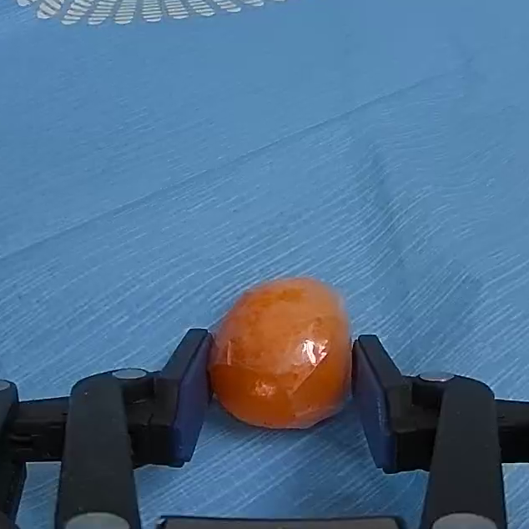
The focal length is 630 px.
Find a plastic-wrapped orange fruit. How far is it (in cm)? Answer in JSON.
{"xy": [278, 353], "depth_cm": 12.5}
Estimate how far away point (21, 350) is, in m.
0.161
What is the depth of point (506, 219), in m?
0.206
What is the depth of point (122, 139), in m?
0.241
